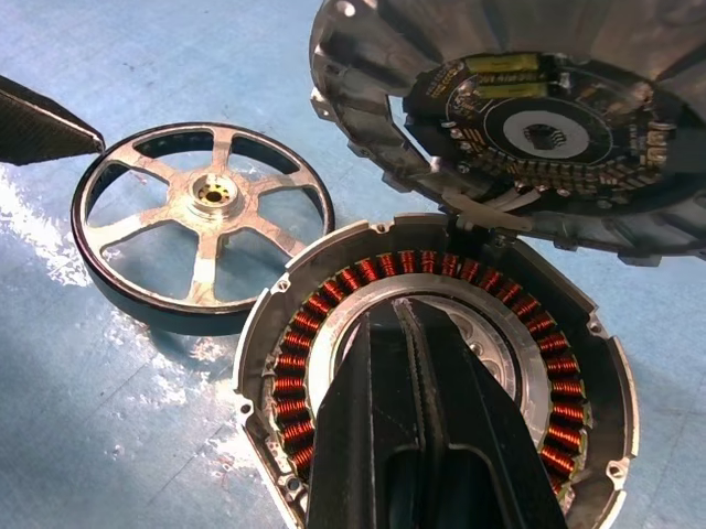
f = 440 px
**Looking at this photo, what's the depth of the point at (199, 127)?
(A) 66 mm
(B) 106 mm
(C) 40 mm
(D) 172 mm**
D

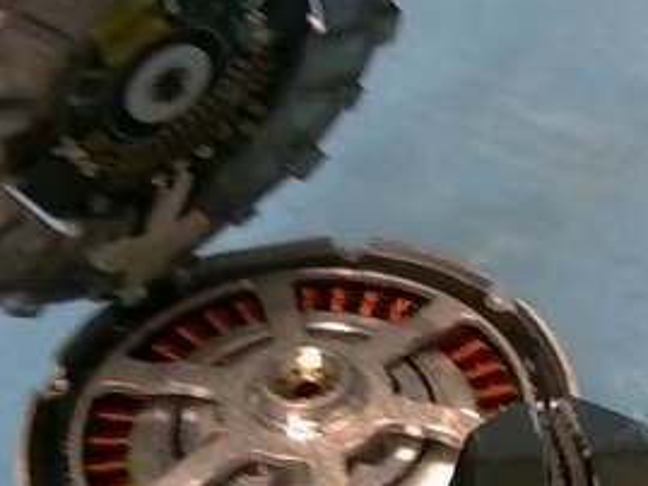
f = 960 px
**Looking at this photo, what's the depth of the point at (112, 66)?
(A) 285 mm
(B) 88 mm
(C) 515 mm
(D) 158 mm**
D

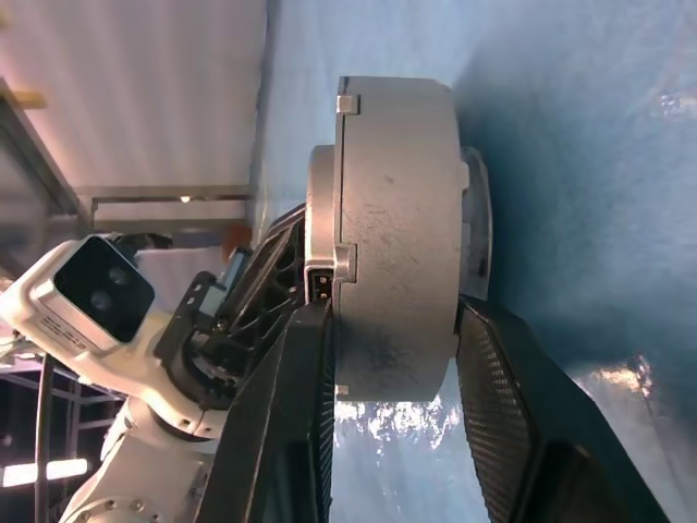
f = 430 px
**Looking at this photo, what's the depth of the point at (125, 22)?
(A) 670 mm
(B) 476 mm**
A

